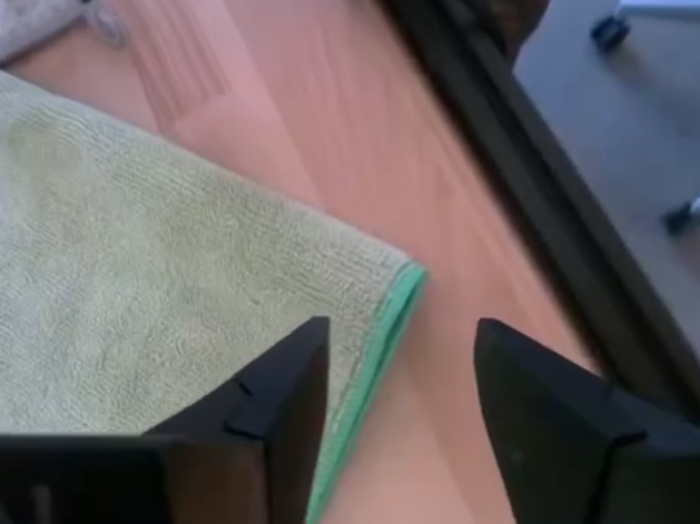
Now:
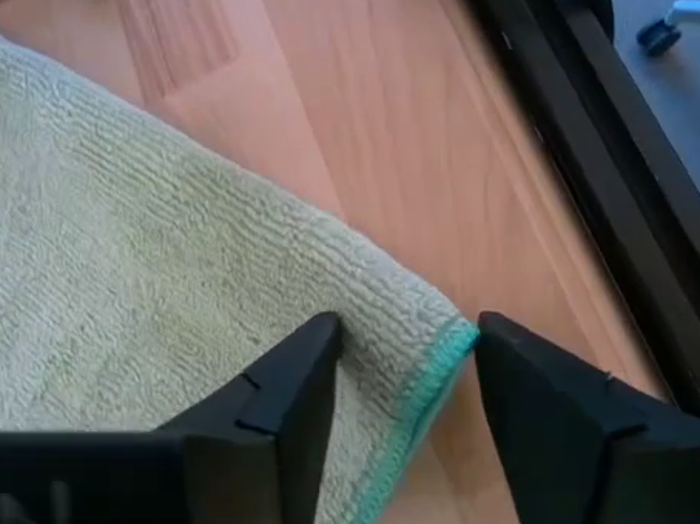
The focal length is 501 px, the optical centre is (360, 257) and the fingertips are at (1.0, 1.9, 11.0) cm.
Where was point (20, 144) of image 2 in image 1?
[68, 171]
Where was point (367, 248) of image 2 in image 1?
[340, 223]
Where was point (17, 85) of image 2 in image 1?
[63, 127]
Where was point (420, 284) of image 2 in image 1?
[380, 245]
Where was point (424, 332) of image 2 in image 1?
[385, 274]
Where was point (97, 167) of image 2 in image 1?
[131, 183]
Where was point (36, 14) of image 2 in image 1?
[62, 67]
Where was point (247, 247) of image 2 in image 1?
[248, 231]
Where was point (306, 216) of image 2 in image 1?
[292, 204]
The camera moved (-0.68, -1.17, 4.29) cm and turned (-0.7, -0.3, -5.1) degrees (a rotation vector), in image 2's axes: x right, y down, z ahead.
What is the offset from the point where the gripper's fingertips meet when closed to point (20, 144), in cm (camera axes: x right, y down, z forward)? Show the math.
Same point in image 1: (68, 171)
Lens distortion: small
Without the rotation = (68, 171) rotated by (0.7, 0.3, 5.1) degrees = (80, 139)
Parallax in x = 80 - 20 = 60 px
Pixels from centre = 80 - 360 = -280 px
Depth = (focal length * move right - pixels from centre * move ahead) / parallax = (501 * (-0.68) - (-280) * 4.29) / 60 = (-340.68 - (-1201.2)) / 60 = 860.52 / 60 = 14.3 cm
Right of the camera = (x - centre x) * depth / focal length = (20 - 360) * 14.3 / 501 = -9.7 cm
Down from the camera = (y - centre y) * depth / focal length = (144 - 257) * 14.3 / 501 = -3.2 cm
From the fingertips = (right, down, depth) - fingertips = (-9.7, -3.2, 14.3) - (1.0, 1.9, 11.0) = (-10.7, -5.1, 3.3) cm
If I closed now, would that point be between the fingertips? no
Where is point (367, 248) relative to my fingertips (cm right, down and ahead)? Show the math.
Same point in image 1: (340, 223)
Lens distortion: small
Without the rotation = (340, 223) rotated by (0.7, 0.3, 5.1) degrees = (346, 215)
Parallax in y = 215 - 248 = -33 px
Pixels from centre = 215 - 257 = -42 px
Depth = (focal length * move down - pixels from centre * move ahead) / parallax = (501 * (-1.17) - (-42) * 4.29) / (-33) = (-586.17 - (-180.18)) / (-33) = -405.99 / (-33) = 12.3 cm
Right of the camera = (x - centre x) * depth / focal length = (367 - 360) * 12.3 / 501 = 0.2 cm
Down from the camera = (y - centre y) * depth / focal length = (248 - 257) * 12.3 / 501 = -0.2 cm
From the fingertips = (right, down, depth) - fingertips = (0.2, -0.2, 12.3) - (1.0, 1.9, 11.0) = (-0.8, -2.1, 1.3) cm
If I closed now, would that point be between the fingertips? no
